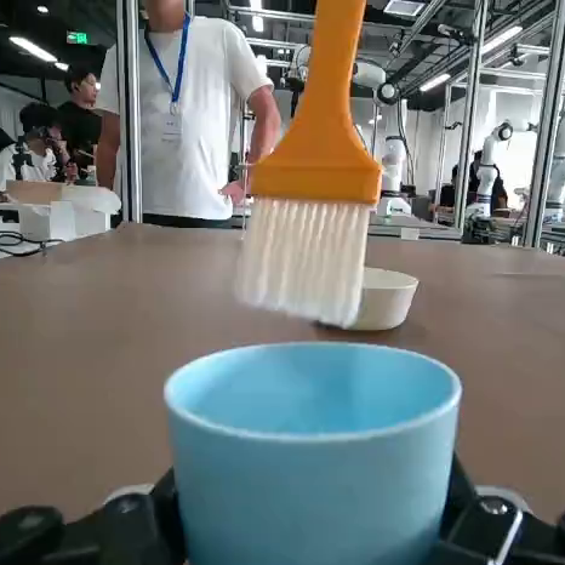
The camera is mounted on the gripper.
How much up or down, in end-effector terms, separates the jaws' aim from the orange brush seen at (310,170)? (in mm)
up: 95
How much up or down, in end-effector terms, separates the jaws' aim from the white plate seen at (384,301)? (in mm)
up: 10
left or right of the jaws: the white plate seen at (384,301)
right
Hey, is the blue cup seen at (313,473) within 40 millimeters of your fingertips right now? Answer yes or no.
No
